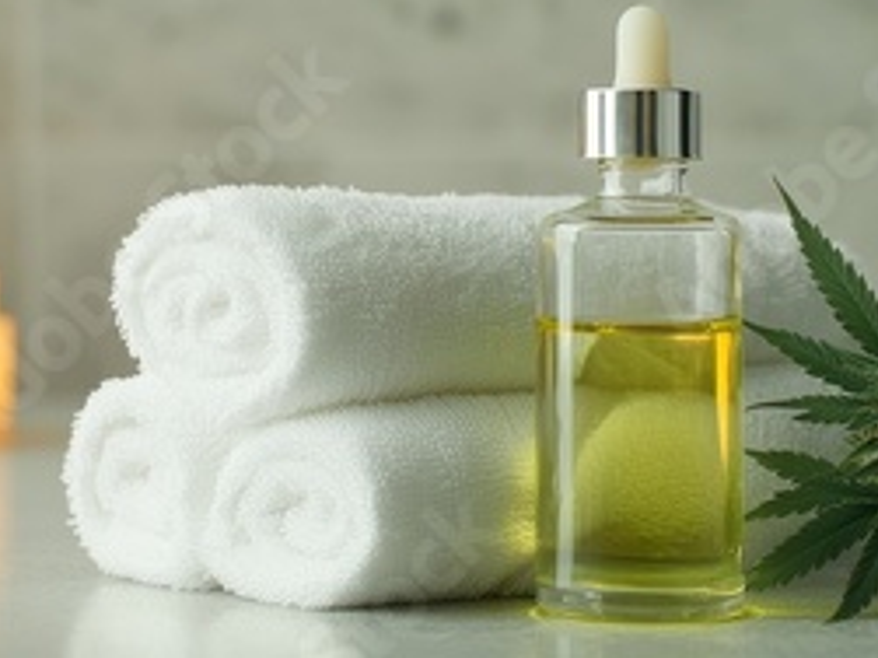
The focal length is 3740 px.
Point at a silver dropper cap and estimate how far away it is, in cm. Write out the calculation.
Pixel: (641, 99)
Edge pixels: (641, 5), (641, 155)
Apparent size = 155 - 5 = 150 px
Physical size ≈ 3.7 cm
Distance = focal length × physical size / apparent size = 3740 × 3.7 / 150 = 92.3 cm
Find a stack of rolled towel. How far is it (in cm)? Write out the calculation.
Pixel: (358, 397)
Edge pixels: (71, 439), (827, 320)
Apparent size = √((827 - 71)² + (439 - 320)²) = 765 px
Physical size ≈ 19.1 cm
Distance = focal length × physical size / apparent size = 3740 × 19.1 / 765 = 93.4 cm
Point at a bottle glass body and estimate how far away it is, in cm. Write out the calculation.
Pixel: (638, 404)
Edge pixels: (638, 617), (641, 162)
Apparent size = √((641 - 638)² + (617 - 162)²) = 455 px
Physical size ≈ 11.1 cm
Distance = focal length × physical size / apparent size = 3740 × 11.1 / 455 = 91.2 cm
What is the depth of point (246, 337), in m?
0.933
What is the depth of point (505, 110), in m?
1.534
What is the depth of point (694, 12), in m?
1.518
